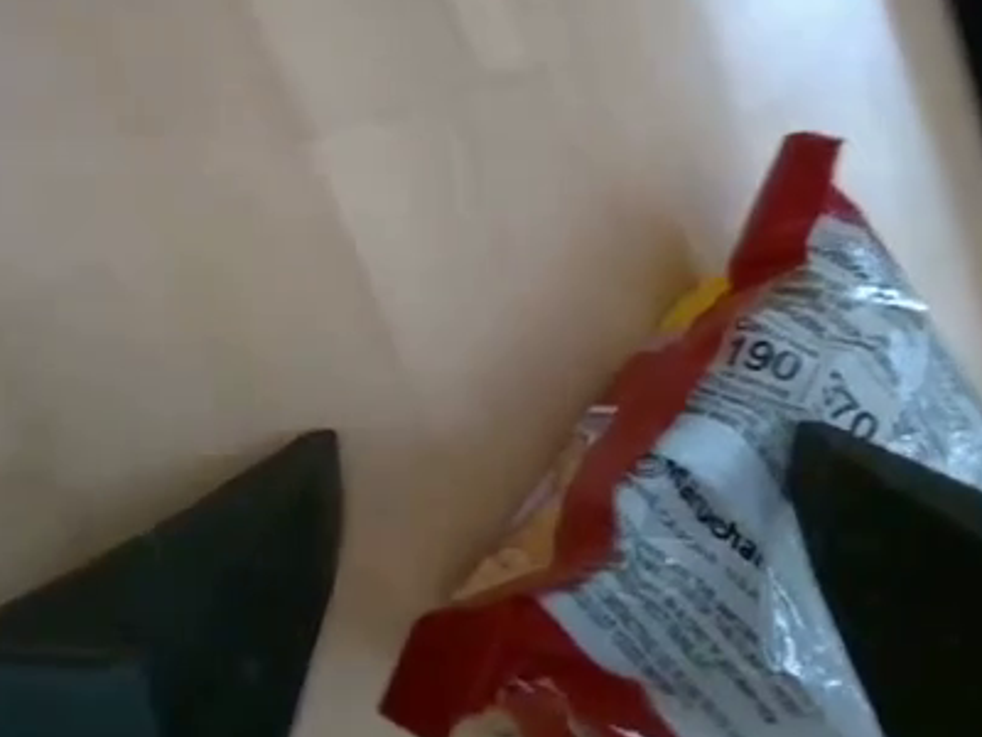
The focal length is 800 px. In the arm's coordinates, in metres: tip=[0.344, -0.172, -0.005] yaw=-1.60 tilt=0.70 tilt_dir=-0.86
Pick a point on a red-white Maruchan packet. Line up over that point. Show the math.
Red-white Maruchan packet: pixel (710, 512)
Where the gripper would land: (563, 476)
Error right in the image ≈ 0.007 m
Error up in the image ≈ -0.003 m
Image right, in the arm's axes = (cos(yaw), sin(yaw)) = (cos(-1.60), sin(-1.60)) = (-0.029, -1.000)
Image up, in the arm's axes = (-sin(yaw), cos(yaw)) = (1.000, -0.029)
Move = error right × image right + error up × image up = 0.007 × (-0.029, -1.000) + (-0.003) × (1.000, -0.029) = (-0.003, -0.007) m
Goal = tip + move = (0.344, -0.172) + (-0.003, -0.007) = (0.341, -0.179) m
Distance to move = √((-0.003)² + (-0.007)²) = 0.008 m
Lined up to begin with (within 0.02 m)? 0.008 < 0.02, so yes
